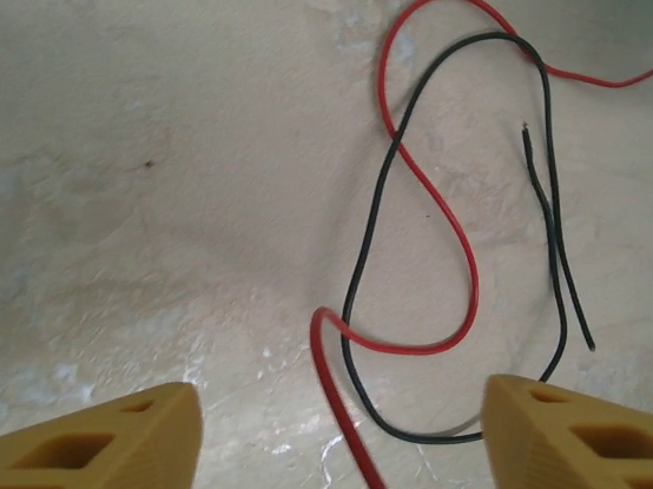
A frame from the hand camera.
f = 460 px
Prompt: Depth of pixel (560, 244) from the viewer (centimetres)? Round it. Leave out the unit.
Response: 25

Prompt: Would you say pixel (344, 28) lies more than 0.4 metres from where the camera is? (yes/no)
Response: No.

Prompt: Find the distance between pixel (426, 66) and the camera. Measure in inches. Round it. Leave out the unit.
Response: 8

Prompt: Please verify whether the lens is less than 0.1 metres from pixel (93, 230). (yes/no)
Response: No.

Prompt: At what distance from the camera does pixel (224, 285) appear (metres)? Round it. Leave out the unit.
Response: 0.16

